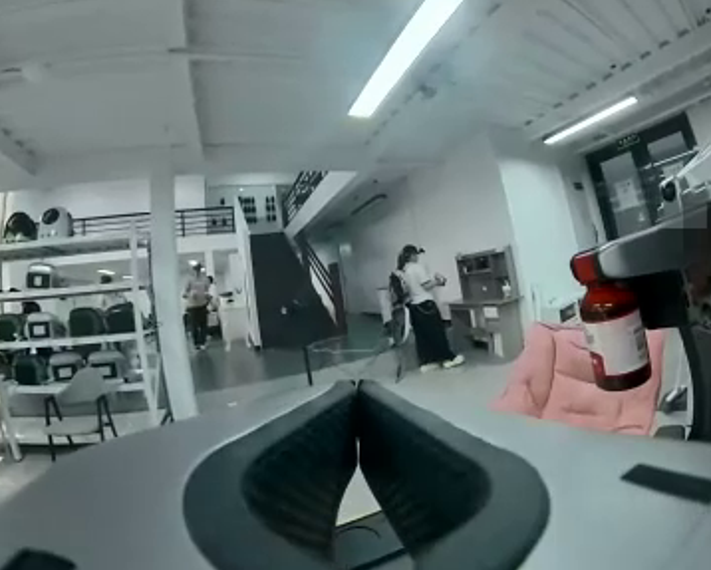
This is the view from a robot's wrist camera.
(1) Which one is less deep in the scene, the spot at x=441, y=354 or the spot at x=263, y=6?
Solution: The spot at x=263, y=6
(2) I want to know how far the spot at x=175, y=398 is from the camera. (Unit: meters) Roughly is fine.
Solution: About 2.8m
(3) I'd like the distance from the camera to the spot at x=364, y=48. (Unit: meters) Roughly is fine.
Solution: About 1.8m
(4) How far into the scene is the spot at x=237, y=336, counting from the camera? (Unit: meters) Roughly is fine.
Solution: About 5.5m
(5) Tell me: the spot at x=555, y=82 or the spot at x=225, y=56, which is nearer the camera?
Solution: The spot at x=225, y=56
(6) Can you measure the spot at x=555, y=82 to the spot at x=175, y=398? (Unit: meters) Roughly is fine.
Solution: About 5.2m
